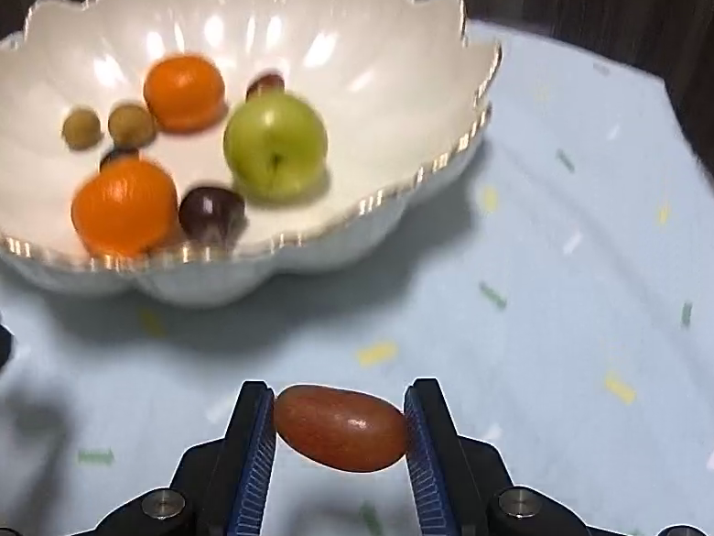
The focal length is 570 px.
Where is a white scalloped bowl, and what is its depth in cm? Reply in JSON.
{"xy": [387, 66], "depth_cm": 31.6}
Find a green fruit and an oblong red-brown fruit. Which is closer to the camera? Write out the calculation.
Green fruit: at (275, 145), depth ≈ 24.3 cm
Oblong red-brown fruit: at (341, 430), depth ≈ 11.2 cm
Depths: 11.2 < 24.3
Closer: oblong red-brown fruit
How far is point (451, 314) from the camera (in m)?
0.229
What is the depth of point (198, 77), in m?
0.289
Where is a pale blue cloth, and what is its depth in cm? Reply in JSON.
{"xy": [576, 294], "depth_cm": 23.3}
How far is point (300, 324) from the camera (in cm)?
22.7
